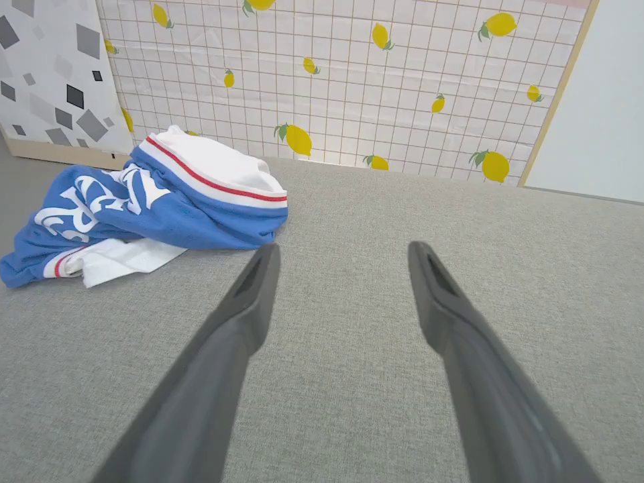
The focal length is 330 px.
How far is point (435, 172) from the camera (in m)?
0.981
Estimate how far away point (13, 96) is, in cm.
106.1
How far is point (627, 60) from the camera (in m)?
0.870
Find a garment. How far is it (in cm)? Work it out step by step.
Location: (195, 196)
Opposite edges: (22, 228), (271, 175)
Apparent size = sqrt((271 - 22)**2 + (228 - 175)**2) = 255 px
Physical size ~ 21.5 cm
Depth = focal length * physical size / apparent size = 330 * 21.5 / 255 = 27.8 cm
